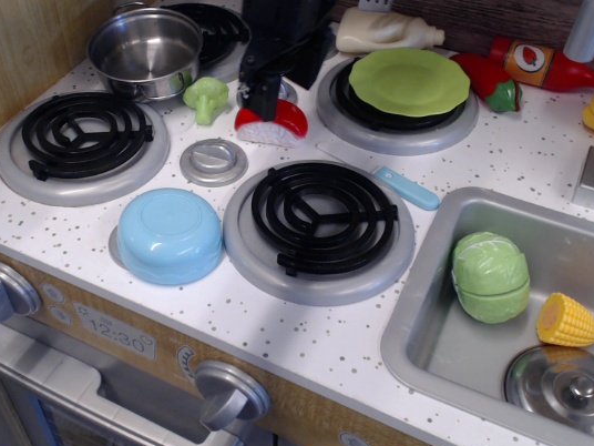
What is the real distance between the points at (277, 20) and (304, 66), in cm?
7.5
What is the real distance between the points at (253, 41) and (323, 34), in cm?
6.4
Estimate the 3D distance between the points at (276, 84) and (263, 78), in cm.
1.3
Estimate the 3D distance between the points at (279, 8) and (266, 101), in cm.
6.5
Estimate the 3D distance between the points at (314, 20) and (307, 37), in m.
0.012
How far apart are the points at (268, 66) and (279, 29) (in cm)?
2.6
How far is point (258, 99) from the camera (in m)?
0.498
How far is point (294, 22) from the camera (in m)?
0.449
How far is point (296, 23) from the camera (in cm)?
45.1
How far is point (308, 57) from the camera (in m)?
0.517
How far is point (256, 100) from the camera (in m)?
0.500
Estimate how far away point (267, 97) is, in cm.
47.6
